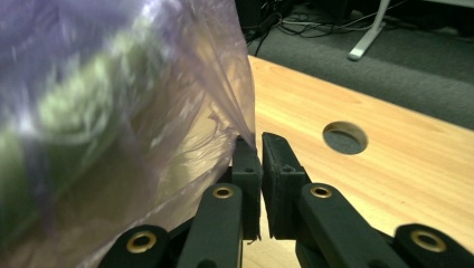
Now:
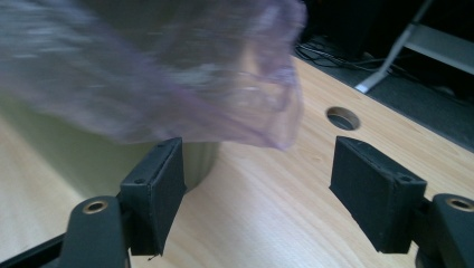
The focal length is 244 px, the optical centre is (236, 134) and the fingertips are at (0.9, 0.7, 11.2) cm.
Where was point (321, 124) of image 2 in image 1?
[319, 154]
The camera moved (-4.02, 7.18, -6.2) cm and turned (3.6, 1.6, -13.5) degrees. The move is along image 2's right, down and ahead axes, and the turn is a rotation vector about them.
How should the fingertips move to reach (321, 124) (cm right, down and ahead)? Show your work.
Same point in image 1: (319, 154)
Lens distortion: small
With the camera's turn undone = (319, 154) rotated by (-3.6, -1.6, 13.5) degrees = (304, 187)
Parallax in y = 187 − 124 = 63 px
Pixels from centre = 187 − 134 = 53 px
Depth = (focal length × move down − pixels from centre × move ahead) ÷ parallax = (244 × 7.18 − 53 × (-6.2)) ÷ 63 = (1751.92 − (-328.6)) ÷ 63 = 2080.52 ÷ 63 = 33.0 cm
Right of the camera = (x − centre x) × depth ÷ focal length = (321 − 236) × 33.0 ÷ 244 = 11.5 cm
Down from the camera = (y − centre y) × depth ÷ focal length = (124 − 134) × 33.0 ÷ 244 = -1.4 cm
From the fingertips = (right, down, depth) − fingertips = (11.5, -1.4, 33.0) − (0.9, 0.7, 11.2) = (10.6, -2.1, 21.8) cm
Between the fingers? no
